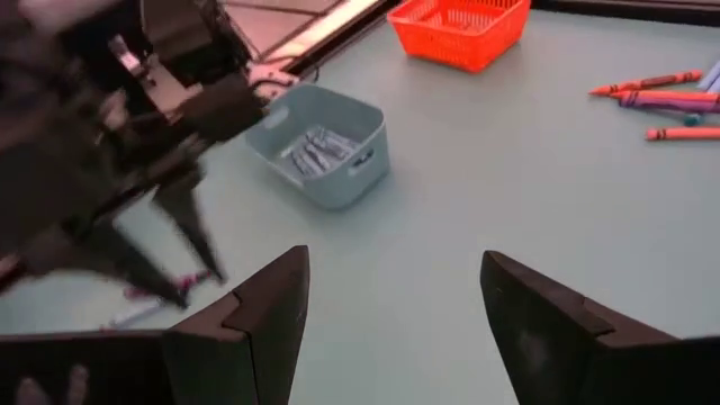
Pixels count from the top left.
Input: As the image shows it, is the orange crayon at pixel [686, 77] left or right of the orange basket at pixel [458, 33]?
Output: right
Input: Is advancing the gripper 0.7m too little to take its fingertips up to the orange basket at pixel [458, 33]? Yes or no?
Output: no
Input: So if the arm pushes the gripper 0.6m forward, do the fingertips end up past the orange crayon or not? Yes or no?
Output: yes
